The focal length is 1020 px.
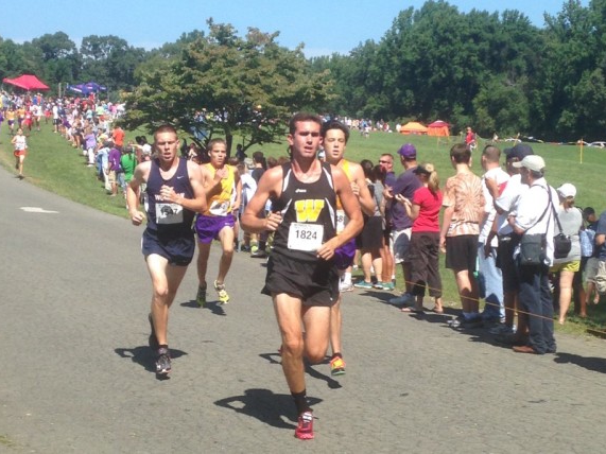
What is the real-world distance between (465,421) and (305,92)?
28326mm

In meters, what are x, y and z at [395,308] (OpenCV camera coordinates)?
(1.18, 1.03, 13.03)

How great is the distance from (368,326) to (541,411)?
12.8 ft

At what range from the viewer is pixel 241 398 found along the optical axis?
7.79 m

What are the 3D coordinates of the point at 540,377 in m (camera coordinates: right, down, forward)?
(2.09, 1.32, 8.99)

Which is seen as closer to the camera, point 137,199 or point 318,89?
point 137,199

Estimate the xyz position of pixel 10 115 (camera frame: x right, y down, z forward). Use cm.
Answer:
(-1728, -660, 6012)

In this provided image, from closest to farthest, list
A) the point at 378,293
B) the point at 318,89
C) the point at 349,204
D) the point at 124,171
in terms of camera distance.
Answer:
the point at 349,204
the point at 378,293
the point at 124,171
the point at 318,89

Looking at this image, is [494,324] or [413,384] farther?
[494,324]

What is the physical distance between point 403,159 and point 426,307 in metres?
1.94

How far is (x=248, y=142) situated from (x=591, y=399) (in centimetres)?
2983

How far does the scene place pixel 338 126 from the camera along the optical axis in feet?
29.4

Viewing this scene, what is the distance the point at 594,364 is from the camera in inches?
383

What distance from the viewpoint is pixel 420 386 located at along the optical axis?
8.39m

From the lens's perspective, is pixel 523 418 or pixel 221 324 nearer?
pixel 523 418

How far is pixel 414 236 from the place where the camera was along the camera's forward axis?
41.4 feet

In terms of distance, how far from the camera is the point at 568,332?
11766mm

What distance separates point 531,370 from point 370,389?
1.83m

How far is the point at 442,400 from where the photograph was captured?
7927 millimetres

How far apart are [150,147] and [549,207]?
17.8 m

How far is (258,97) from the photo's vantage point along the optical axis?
110 ft

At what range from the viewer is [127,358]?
925cm

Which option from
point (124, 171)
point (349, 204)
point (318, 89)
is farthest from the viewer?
point (318, 89)
